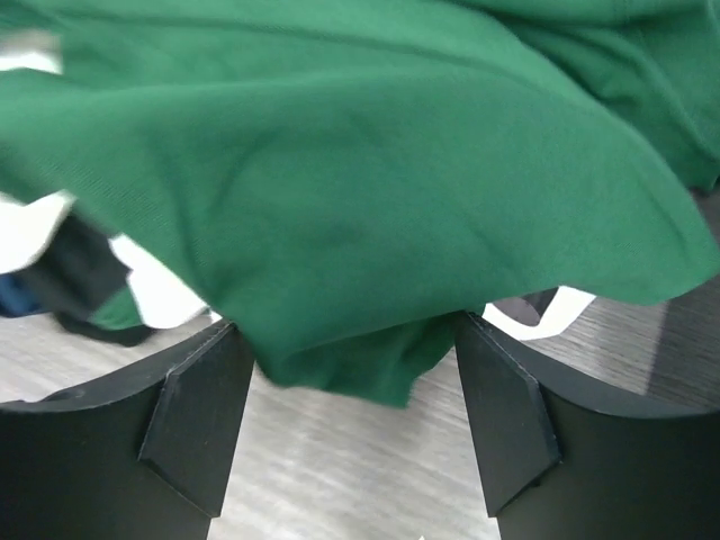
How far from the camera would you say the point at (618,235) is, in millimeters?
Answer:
130 millimeters.
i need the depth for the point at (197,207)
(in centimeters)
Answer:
12 centimeters.
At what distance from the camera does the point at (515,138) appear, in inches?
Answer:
5 inches.
